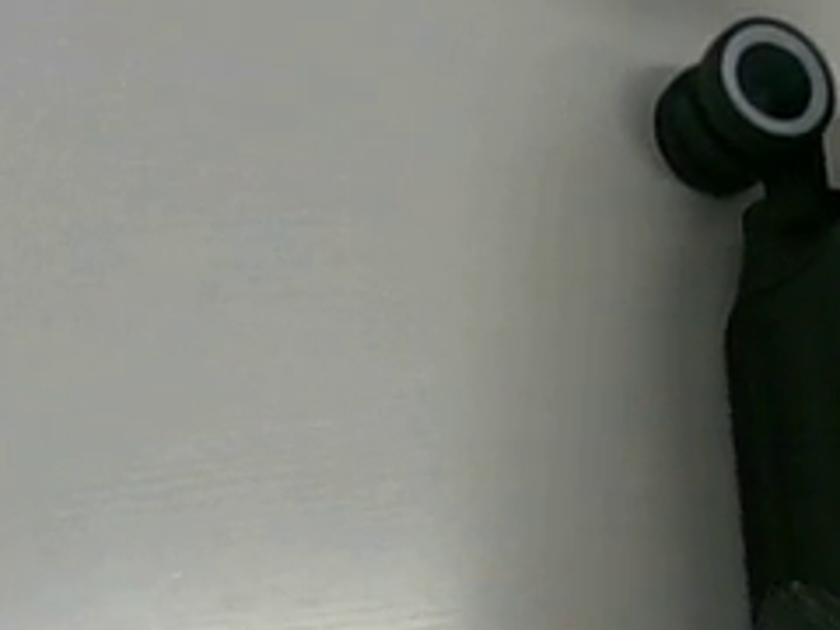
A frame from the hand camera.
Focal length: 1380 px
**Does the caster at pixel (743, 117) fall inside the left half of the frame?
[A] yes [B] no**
B

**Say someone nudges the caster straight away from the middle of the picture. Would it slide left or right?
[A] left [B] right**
B

